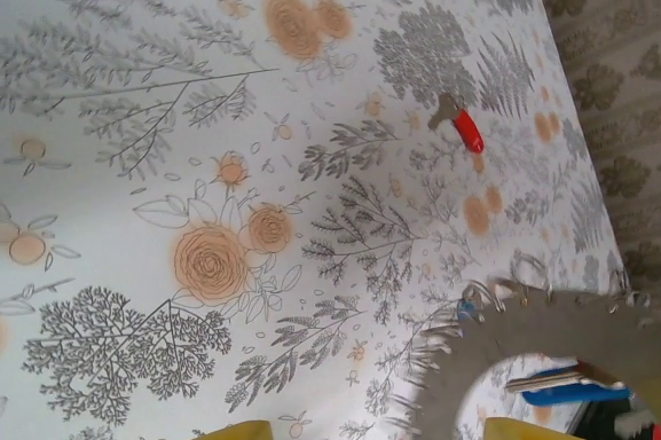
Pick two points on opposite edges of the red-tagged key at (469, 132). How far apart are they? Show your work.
True span ≈ 4.1 cm
Opposite edges: (459, 114), (480, 152)
Span in pixels = √((480 - 459)² + (152 - 114)²) = 43 px
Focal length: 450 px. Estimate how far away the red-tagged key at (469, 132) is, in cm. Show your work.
Depth = focal length × true span / span in pixels = 450 × 4.1 / 43 = 42.9 cm
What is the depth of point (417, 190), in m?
0.360
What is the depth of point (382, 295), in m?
0.315
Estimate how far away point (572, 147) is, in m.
0.605
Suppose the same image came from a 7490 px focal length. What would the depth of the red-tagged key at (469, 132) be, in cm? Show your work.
Depth = focal length × true span / span in pixels = 7490 × 4.1 / 43 = 714.2 cm
